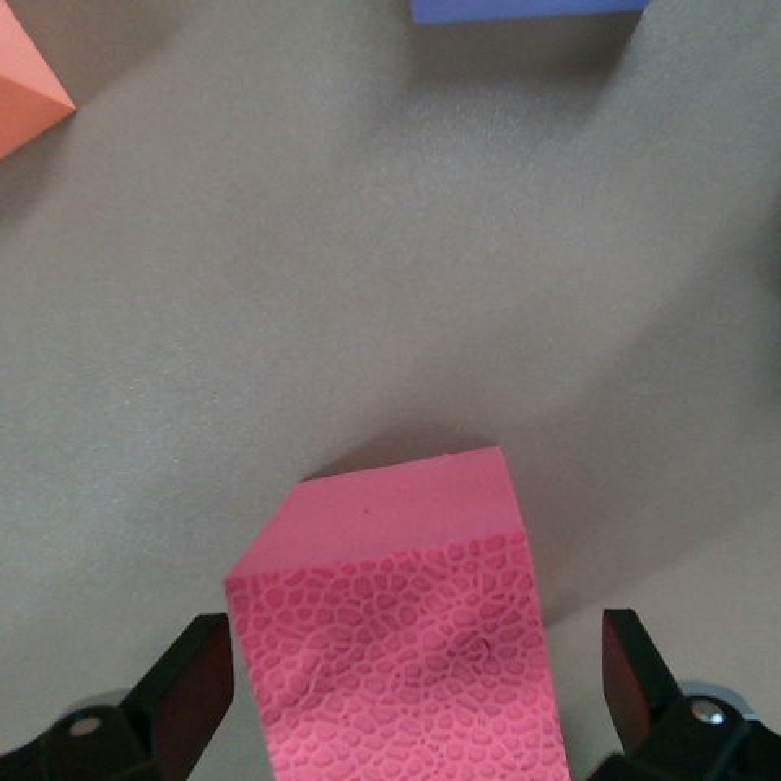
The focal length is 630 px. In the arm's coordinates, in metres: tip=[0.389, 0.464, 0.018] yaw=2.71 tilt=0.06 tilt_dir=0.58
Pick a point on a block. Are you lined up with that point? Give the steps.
Block: pixel (384, 601)
Where the gripper would land: (417, 622)
Error right in the image ~ -0.002 m
Error up in the image ~ 0.026 m
Image right, in the arm's axes = (cos(yaw), sin(yaw)) = (cos(2.71), sin(2.71)) = (-0.908, 0.418)
Image up, in the arm's axes = (-sin(yaw), cos(yaw)) = (-0.418, -0.908)
Move = error right * image right + error up * image up = -0.002 * (-0.908, 0.418) + 0.026 * (-0.418, -0.908) = (-0.009, -0.024) m
Goal = tip + move = (0.389, 0.464) + (-0.009, -0.024) = (0.380, 0.440) m
Length of the move = sqrt((-0.009)**2 + (-0.024)**2) = 0.026 m
Lined up (within 0.02 m)? 0.026 >= 0.02, so no
